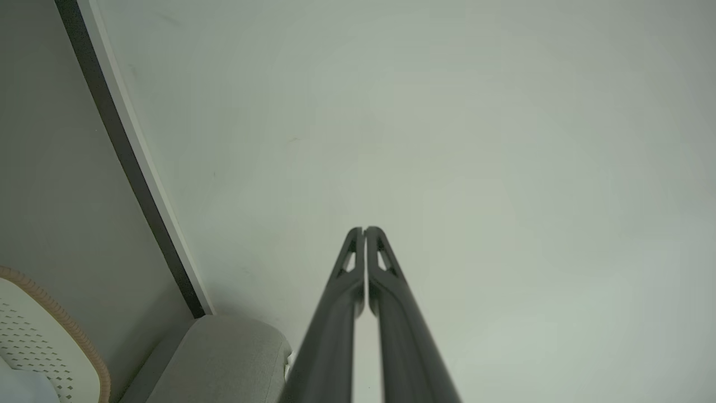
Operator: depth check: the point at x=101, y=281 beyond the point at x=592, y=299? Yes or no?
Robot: No
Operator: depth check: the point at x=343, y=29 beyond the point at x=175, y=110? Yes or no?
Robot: No
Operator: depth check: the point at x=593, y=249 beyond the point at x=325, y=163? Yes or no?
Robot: Yes
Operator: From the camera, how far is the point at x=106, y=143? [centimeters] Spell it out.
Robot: Fifty-two centimetres
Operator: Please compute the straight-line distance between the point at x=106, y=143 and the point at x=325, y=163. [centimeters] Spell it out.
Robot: Forty-four centimetres
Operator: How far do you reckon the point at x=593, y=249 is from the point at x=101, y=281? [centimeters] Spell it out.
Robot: One hundred eleven centimetres
